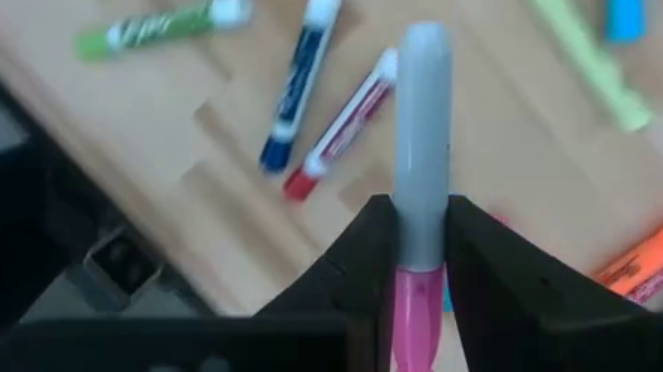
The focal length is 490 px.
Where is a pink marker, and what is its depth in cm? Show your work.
Location: (414, 180)
Edges: (393, 204), (445, 206)
Span in the image = √((445 − 393)² + (206 − 204)²) = 52 px
True span ≈ 1.1 cm
Distance = focal length × true span ÷ span in the image = 490 × 1.1 ÷ 52 = 10.4 cm
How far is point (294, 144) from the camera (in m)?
0.318
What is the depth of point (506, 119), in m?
0.291
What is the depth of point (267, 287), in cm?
35.9
